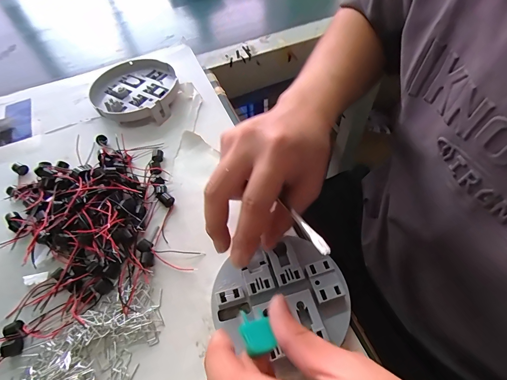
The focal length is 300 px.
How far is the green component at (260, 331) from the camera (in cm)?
18.1
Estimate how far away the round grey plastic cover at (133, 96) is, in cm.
37.7
